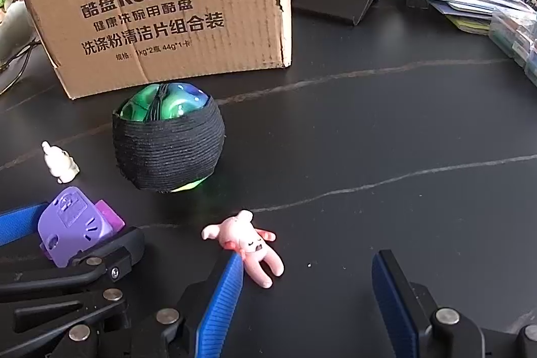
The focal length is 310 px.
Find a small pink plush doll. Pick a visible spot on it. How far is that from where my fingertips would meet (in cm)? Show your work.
Where the fingertips would meet: pixel (308, 258), depth ≈ 12.9 cm
Small pink plush doll: pixel (237, 234), depth ≈ 13.7 cm
Ahead = object depth − fingertip depth = 13.7 − 12.9 = 0.8 cm
Right of the fingertips ≈ -3.2 cm
Down from the fingertips ≈ -0.8 cm
Total distance = √(ahead² + right² + down²) = √(0.8² + (-3.2)² + (-0.8)²) = 3.4 cm
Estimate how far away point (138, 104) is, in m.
0.14
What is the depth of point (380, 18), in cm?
32.4
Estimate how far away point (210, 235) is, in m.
0.14
